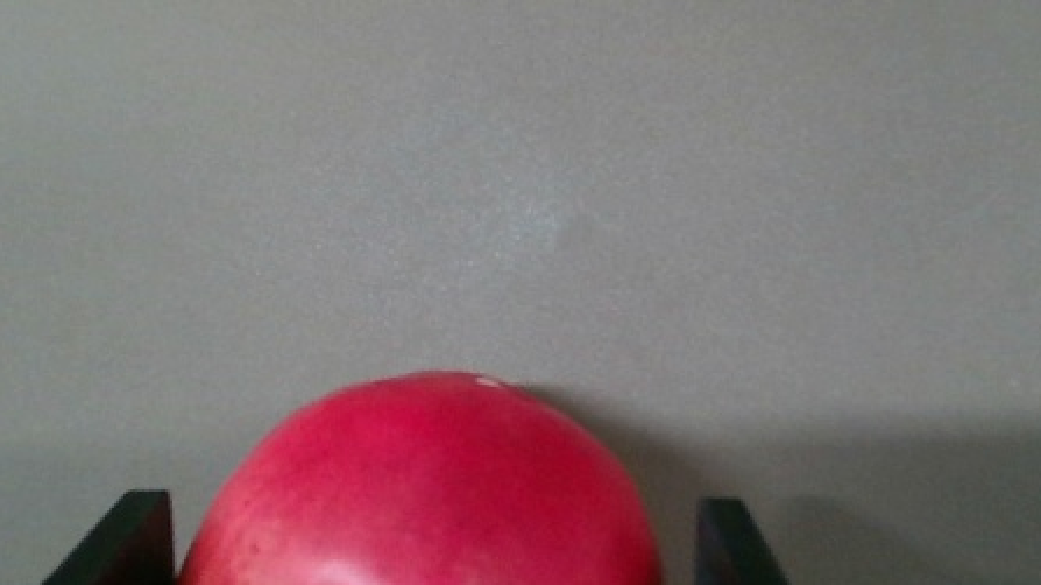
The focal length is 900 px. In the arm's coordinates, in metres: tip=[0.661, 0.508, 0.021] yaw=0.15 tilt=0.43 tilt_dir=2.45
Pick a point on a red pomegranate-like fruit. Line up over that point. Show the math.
Red pomegranate-like fruit: at (415, 558)
Spot straight below the gripper: (445, 518)
Offset right in the image ≈ 0.011 m, ignoring height (the point only appears left of the landing spot because of the viewpoint)
Offset up in the image ≈ 0.002 m
Image right, in the arm's axes = (cos(yaw), sin(yaw)) = (cos(0.15), sin(0.15)) = (0.989, 0.149)
Image up, in the arm's axes = (-sin(yaw), cos(yaw)) = (-0.149, 0.989)
Move = offset right × image right + offset up × image up = 0.011 × (0.989, 0.149) + 0.002 × (-0.149, 0.989) = (0.011, 0.004) m
Target = tip + move = (0.661, 0.508) + (0.011, 0.004) = (0.672, 0.512) m
Distance to move = √(0.011² + 0.004²) = 0.012 m
Lined up before the move (within 0.02 m)? 0.012 < 0.02, so yes
